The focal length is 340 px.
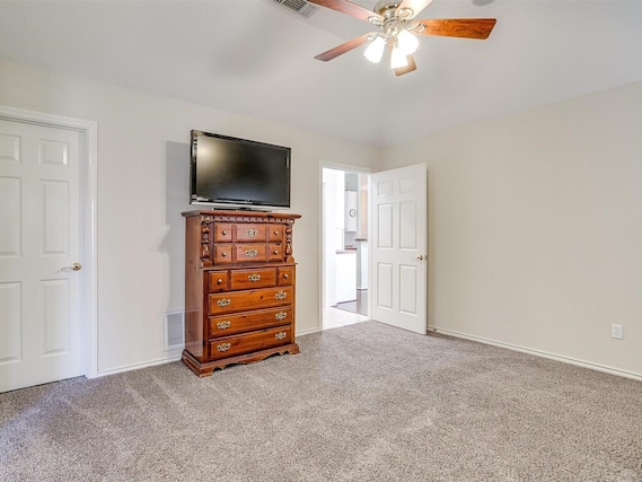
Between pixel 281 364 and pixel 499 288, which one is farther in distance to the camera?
pixel 499 288

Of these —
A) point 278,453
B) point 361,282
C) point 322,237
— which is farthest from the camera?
point 361,282

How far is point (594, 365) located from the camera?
3.10 metres

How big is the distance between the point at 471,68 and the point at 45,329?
14.5ft

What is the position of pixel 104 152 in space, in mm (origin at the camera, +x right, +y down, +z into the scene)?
(-1825, -740, 2807)

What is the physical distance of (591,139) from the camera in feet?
10.2

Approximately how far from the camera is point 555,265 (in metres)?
3.33

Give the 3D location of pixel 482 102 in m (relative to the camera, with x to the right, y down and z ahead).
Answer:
(1.70, -1.47, 3.62)

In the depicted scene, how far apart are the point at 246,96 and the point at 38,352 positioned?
9.47 feet

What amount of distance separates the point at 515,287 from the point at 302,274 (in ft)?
7.60

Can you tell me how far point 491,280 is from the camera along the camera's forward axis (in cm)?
380

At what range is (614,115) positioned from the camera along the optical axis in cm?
299

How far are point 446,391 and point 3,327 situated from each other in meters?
3.41

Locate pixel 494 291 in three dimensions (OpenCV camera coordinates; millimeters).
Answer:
(1910, 559, 3773)

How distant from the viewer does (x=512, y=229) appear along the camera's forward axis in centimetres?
362

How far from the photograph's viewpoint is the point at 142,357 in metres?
3.02

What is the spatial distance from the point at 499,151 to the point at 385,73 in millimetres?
1493

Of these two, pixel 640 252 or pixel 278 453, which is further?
pixel 640 252

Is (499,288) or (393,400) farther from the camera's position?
(499,288)

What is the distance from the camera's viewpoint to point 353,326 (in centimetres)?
450

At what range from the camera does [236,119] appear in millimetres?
3559

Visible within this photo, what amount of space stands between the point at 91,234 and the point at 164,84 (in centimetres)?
145

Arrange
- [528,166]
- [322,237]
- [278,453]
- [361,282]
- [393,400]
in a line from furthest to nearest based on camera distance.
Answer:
[361,282]
[322,237]
[528,166]
[393,400]
[278,453]
